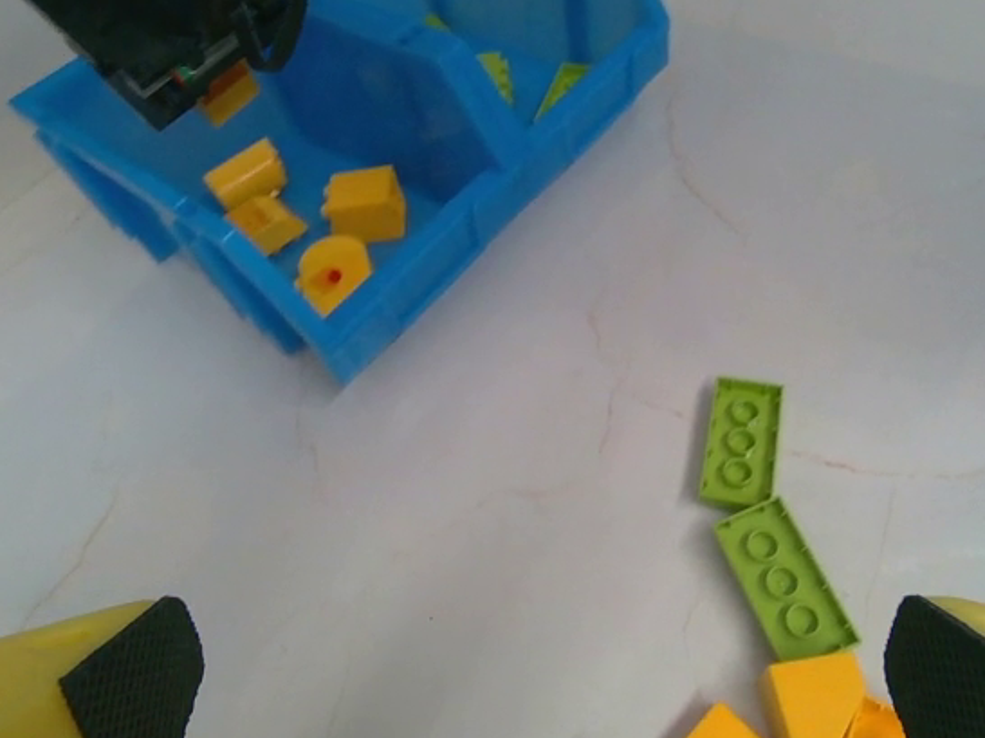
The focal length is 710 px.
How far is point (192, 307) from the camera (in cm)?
43.7
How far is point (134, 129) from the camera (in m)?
0.431
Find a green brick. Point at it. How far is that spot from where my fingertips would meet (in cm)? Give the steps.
Where the fingertips would meet: pixel (539, 634), depth: about 9.4 cm
Green brick: pixel (801, 616), depth: about 28.0 cm
Ahead = object depth - fingertip depth = 28.0 - 9.4 = 18.6 cm
Right of the fingertips: about 10.7 cm
Down from the fingertips: about 6.3 cm
Total distance = sqrt(ahead^2 + right^2 + down^2) = sqrt(18.6^2 + 10.7^2 + 6.3^2) = 22.4 cm
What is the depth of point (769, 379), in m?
0.355
